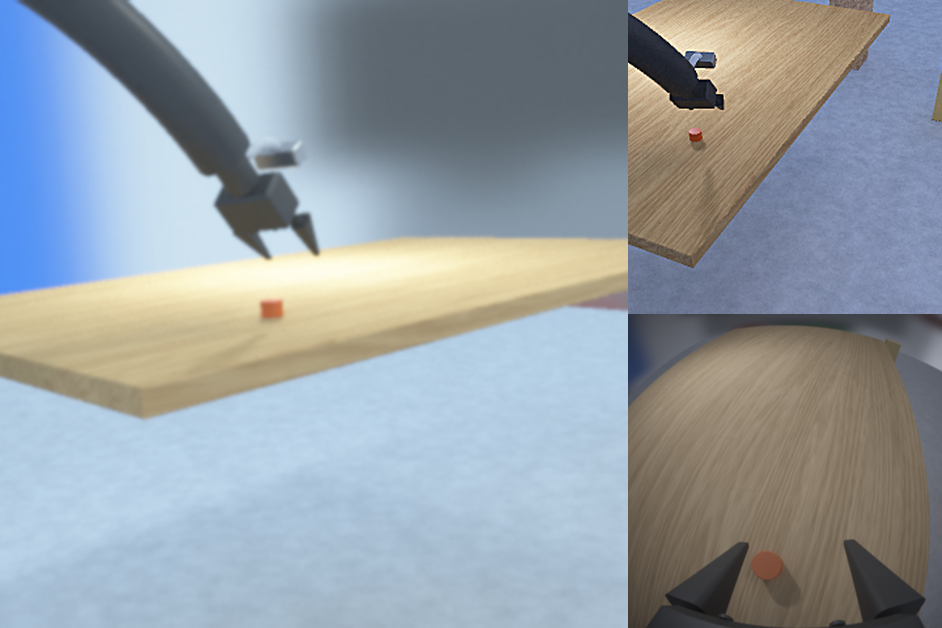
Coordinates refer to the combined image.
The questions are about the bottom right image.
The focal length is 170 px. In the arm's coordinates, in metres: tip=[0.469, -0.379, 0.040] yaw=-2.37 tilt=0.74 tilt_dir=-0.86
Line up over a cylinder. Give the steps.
Cylinder: pixel (767, 565)
Where the gripper would land, going straight down: (797, 553)
Gap right in the image ≈ -0.028 m
Gap up in the image ≈ -0.015 m
Image right, in the arm's axes = (cos(yaw), sin(yaw)) = (cos(-2.37), sin(-2.37)) = (-0.717, -0.697)
Image up, in the arm's axes = (-sin(yaw), cos(yaw)) = (0.697, -0.717)
Move = gap right × image right + gap up × image up = -0.028 × (-0.717, -0.697) + (-0.015) × (0.697, -0.717) = (0.010, 0.030) m
Target = tip + move = (0.469, -0.379) + (0.010, 0.030) = (0.479, -0.349) m
Length of the move = √(0.010² + 0.030²) = 0.032 m
Already lined up (within 0.02 m)? 0.032 ≥ 0.02, so no
